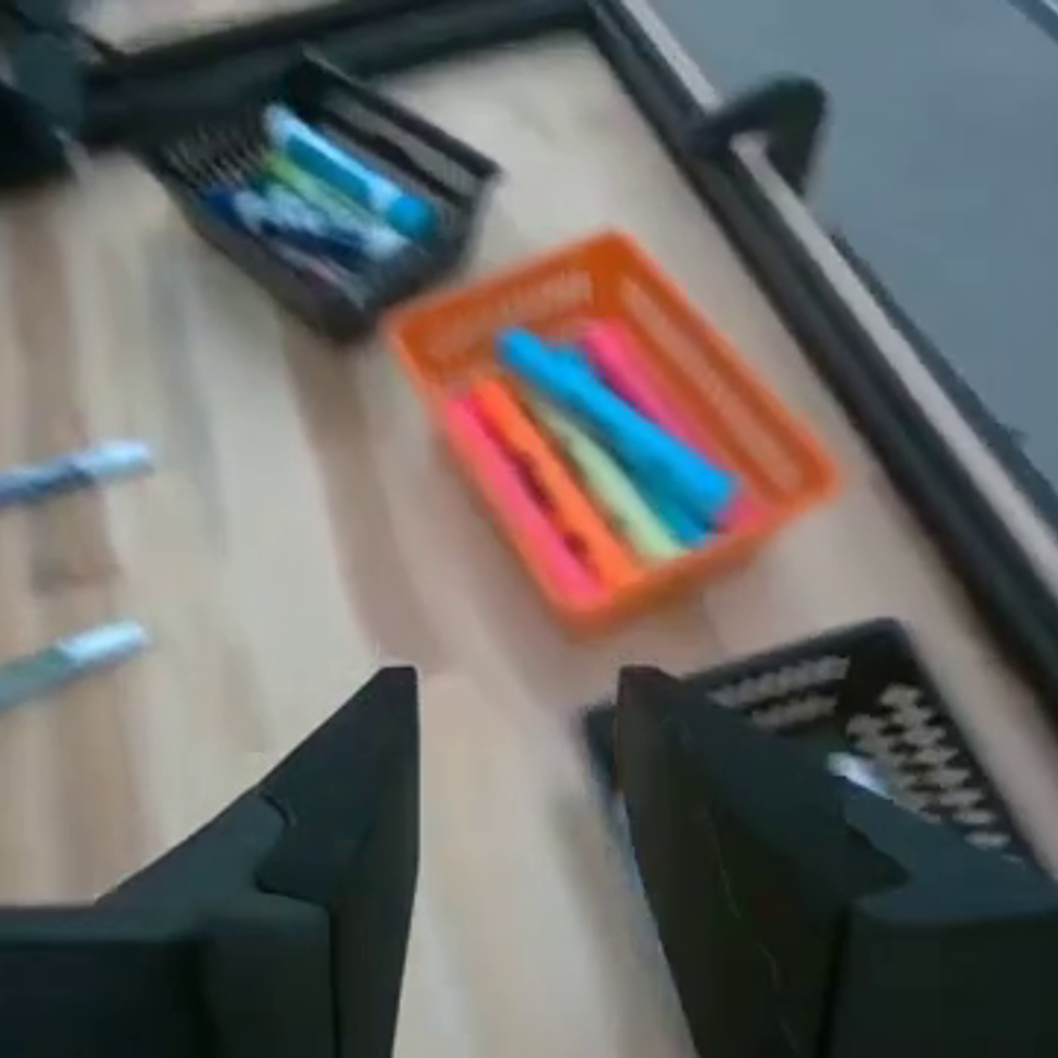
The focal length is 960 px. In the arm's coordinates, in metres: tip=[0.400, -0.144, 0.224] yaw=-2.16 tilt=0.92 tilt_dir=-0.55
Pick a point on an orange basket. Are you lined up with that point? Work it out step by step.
Orange basket: pixel (595, 280)
Where the gripper would land if it went straight down: (494, 973)
Error right in the picture ≈ 0.053 m
Error up in the picture ≈ 0.269 m
Picture right, in the arm's axes = (cos(yaw), sin(yaw)) = (cos(-2.16), sin(-2.16)) = (-0.556, -0.831)
Picture up, in the arm's axes = (-sin(yaw), cos(yaw)) = (0.831, -0.556)
Move = error right * picture right + error up * picture up = 0.053 * (-0.556, -0.831) + 0.269 * (0.831, -0.556) = (0.194, -0.194) m
Goal = tip + move = (0.400, -0.144) + (0.194, -0.194) = (0.594, -0.338) m
Length of the move = sqrt(0.194^2 + (-0.194)^2) = 0.274 m
Lined up (within 0.02 m)? 0.274 >= 0.02, so no
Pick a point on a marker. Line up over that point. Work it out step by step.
Marker: pixel (107, 645)
Where the gripper would land if it went straight down: (494, 973)
Error right in the picture ≈ -0.151 m
Error up in the picture ≈ 0.122 m
Picture right, in the arm's axes = (cos(yaw), sin(yaw)) = (cos(-2.16), sin(-2.16)) = (-0.556, -0.831)
Picture up, in the arm's axes = (-sin(yaw), cos(yaw)) = (0.831, -0.556)
Move = error right * picture right + error up * picture up = -0.151 * (-0.556, -0.831) + 0.122 * (0.831, -0.556) = (0.185, 0.058) m
Goal = tip + move = (0.400, -0.144) + (0.185, 0.058) = (0.585, -0.086) m
Length of the move = sqrt(0.185^2 + 0.058^2) = 0.194 m
Lined up to begin with (within 0.02 m)? 0.194 >= 0.02, so no
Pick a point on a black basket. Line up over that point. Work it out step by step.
Black basket: pixel (418, 157)
Where the gripper would land if it went straight down: (494, 973)
Error right in the picture ≈ -0.025 m
Error up in the picture ≈ 0.363 m
Picture right, in the arm's axes = (cos(yaw), sin(yaw)) = (cos(-2.16), sin(-2.16)) = (-0.556, -0.831)
Picture up, in the arm's axes = (-sin(yaw), cos(yaw)) = (0.831, -0.556)
Move = error right * picture right + error up * picture up = -0.025 * (-0.556, -0.831) + 0.363 * (0.831, -0.556) = (0.316, -0.181) m
Goal = tip + move = (0.400, -0.144) + (0.316, -0.181) = (0.716, -0.325) m
Length of the move = sqrt(0.316^2 + (-0.181)^2) = 0.364 m
Lined up to begin with (within 0.02 m)? 0.364 >= 0.02, so no
